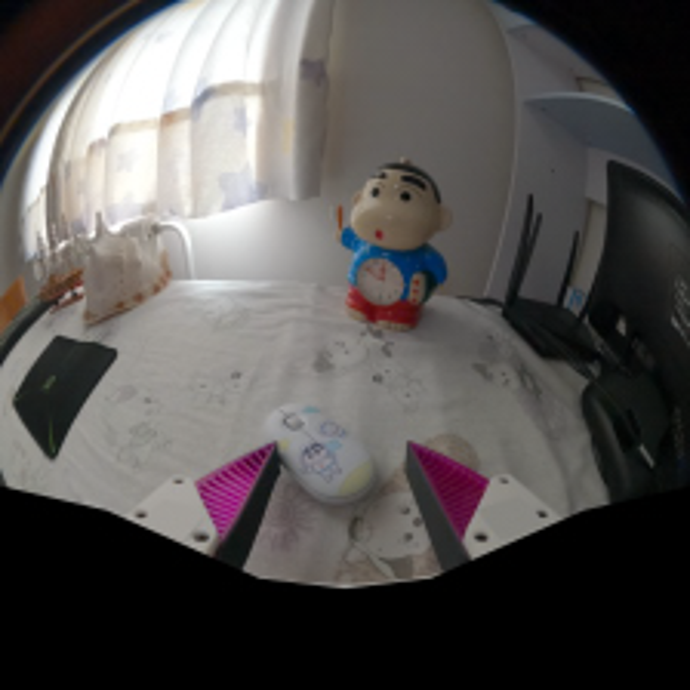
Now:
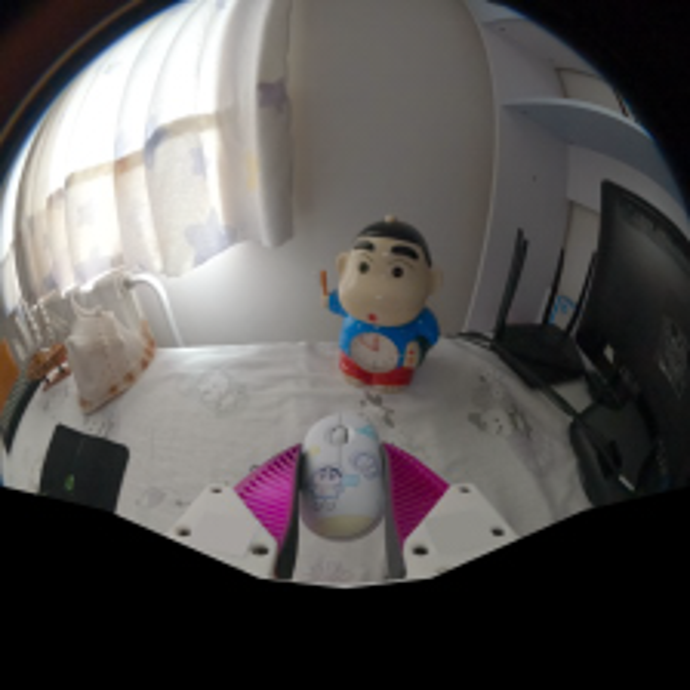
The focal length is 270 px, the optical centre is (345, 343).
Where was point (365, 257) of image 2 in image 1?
[377, 184]
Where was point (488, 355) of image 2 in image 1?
[497, 319]
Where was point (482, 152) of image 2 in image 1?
[503, 141]
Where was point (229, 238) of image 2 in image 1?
[259, 193]
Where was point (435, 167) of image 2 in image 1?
[458, 150]
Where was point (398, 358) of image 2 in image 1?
[403, 289]
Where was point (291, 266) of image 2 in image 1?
[313, 227]
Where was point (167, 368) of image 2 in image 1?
[178, 293]
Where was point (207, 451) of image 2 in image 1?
[195, 356]
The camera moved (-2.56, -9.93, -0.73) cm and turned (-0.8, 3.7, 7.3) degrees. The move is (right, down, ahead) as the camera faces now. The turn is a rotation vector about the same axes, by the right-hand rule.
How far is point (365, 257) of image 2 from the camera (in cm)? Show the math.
Match in image 1: (377, 184)
Lens distortion: too large to triangulate
Depth by eye ≈ 27.8 cm
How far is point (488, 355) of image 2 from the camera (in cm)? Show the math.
Match in image 1: (497, 319)
Lens distortion: too large to triangulate
Depth by eye ≈ 44.6 cm
